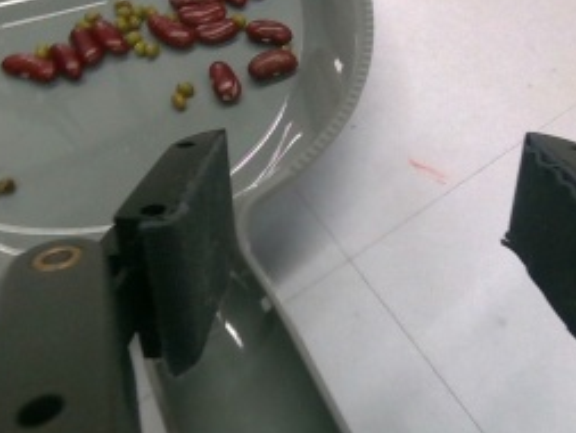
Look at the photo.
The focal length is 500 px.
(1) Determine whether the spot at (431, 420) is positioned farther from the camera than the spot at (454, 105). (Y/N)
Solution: N
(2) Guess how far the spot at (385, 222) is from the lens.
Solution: about 0.148 metres
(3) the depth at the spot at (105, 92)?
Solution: about 0.167 metres
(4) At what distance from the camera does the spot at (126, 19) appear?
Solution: about 0.179 metres
